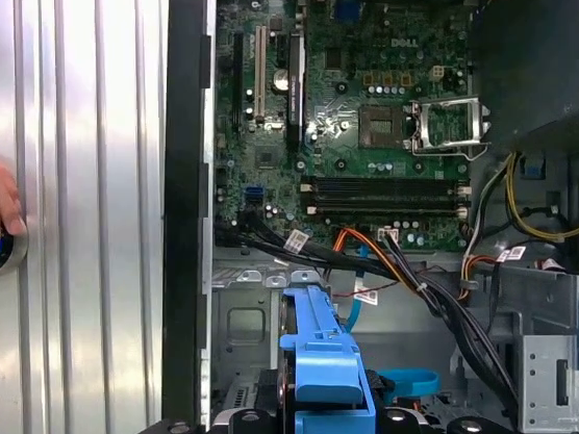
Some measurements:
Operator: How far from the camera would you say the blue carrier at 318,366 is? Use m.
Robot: Approximately 0.114 m
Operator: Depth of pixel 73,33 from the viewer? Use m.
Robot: Approximately 0.415 m
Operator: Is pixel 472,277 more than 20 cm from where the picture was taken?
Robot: Yep
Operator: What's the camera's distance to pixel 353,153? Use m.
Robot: Approximately 0.402 m
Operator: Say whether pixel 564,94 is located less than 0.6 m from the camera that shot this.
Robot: Yep
